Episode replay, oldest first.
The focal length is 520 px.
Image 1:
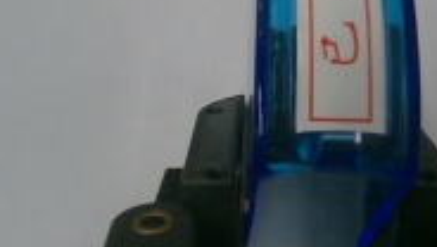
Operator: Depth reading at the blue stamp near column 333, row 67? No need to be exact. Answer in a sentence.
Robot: That's 6 cm.
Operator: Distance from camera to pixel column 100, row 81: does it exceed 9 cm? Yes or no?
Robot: Yes
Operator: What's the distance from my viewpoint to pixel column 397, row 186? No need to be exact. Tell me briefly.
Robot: 7 cm, roughly.
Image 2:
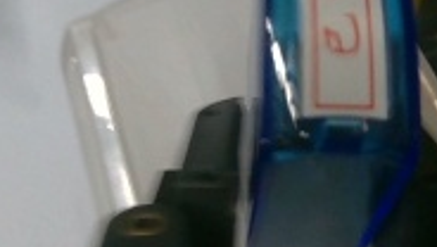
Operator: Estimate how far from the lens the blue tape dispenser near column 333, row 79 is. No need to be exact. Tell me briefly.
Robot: Around 6 cm.
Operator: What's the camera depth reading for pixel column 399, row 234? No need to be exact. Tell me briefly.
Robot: About 8 cm.
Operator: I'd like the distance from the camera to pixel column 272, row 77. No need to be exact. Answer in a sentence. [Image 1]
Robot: I'd say 7 cm.
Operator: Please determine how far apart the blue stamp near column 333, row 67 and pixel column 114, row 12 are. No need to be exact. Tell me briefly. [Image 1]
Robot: Best guess: 17 cm.
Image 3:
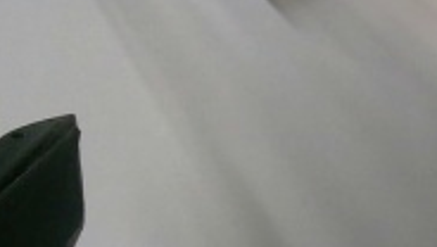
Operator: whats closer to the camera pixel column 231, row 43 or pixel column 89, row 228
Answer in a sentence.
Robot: Pixel column 89, row 228 is closest.
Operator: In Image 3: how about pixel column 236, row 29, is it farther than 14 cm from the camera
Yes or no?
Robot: Yes
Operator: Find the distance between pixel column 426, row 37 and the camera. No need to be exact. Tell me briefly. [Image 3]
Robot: Maybe 20 cm.
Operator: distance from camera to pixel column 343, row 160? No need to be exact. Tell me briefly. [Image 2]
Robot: Close to 6 cm.
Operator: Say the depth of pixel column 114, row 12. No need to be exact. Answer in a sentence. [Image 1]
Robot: That's 22 cm.
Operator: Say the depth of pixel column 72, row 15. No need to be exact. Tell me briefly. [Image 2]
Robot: Looks like 26 cm.
